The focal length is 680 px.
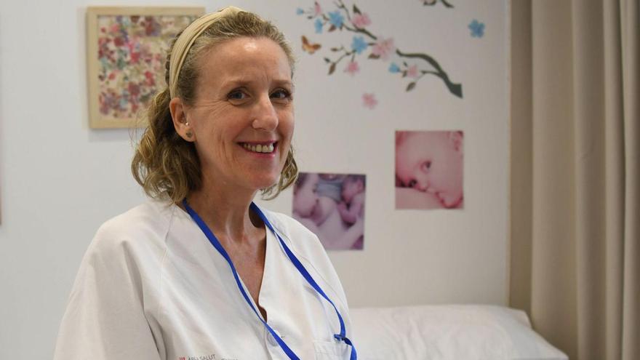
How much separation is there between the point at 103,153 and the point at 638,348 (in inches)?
76.9

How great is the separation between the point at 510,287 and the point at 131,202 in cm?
156

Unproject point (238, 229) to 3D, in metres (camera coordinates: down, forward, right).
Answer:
(0.11, 1.46, -0.18)

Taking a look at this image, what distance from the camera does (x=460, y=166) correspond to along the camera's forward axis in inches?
109

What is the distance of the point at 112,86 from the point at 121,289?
157 cm

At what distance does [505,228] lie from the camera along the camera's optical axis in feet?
9.20

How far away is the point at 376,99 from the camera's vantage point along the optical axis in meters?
2.70

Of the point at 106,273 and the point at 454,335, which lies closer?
the point at 106,273

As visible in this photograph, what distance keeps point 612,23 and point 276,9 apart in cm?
122

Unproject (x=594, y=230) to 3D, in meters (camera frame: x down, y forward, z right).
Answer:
(0.17, 2.24, 0.91)

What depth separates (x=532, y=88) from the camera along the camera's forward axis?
8.77 ft

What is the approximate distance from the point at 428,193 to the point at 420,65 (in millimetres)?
516

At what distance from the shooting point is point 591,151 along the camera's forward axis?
7.32 feet

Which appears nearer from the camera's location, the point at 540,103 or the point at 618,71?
the point at 618,71

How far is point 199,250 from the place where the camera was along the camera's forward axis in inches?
52.1

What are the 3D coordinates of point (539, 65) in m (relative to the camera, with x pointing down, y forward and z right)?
(-0.43, 2.56, 0.83)

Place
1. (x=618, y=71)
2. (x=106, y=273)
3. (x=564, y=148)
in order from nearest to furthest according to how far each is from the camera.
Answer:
(x=106, y=273), (x=618, y=71), (x=564, y=148)

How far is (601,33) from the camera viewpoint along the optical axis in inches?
88.6

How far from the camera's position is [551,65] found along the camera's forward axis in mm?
2523

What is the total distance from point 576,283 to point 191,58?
1751mm

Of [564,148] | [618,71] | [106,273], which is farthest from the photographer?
[564,148]

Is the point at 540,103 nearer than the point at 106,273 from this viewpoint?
No

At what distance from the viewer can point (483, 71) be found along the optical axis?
2758mm
